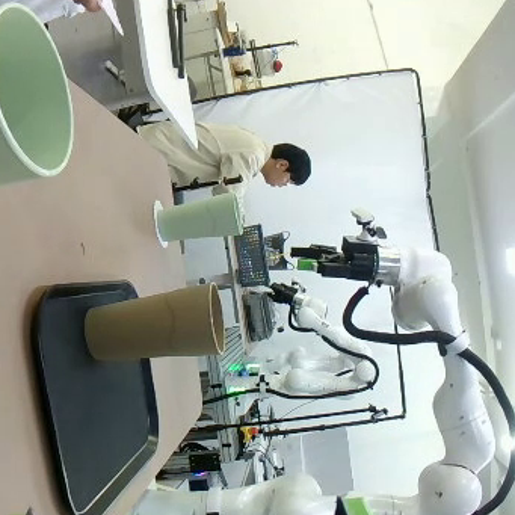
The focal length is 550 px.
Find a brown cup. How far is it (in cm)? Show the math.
Location: (178, 322)
Edge pixels: (151, 297), (157, 357)
Size in the image = √((157 − 151)² + (357 − 297)²) = 60 px
Real size ≈ 6.9 cm
Depth = focal length × real size ÷ size in the image = 550 × 6.9 ÷ 60 = 63.2 cm
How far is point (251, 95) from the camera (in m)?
3.399
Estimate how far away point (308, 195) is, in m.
3.528
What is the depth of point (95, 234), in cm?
73.4
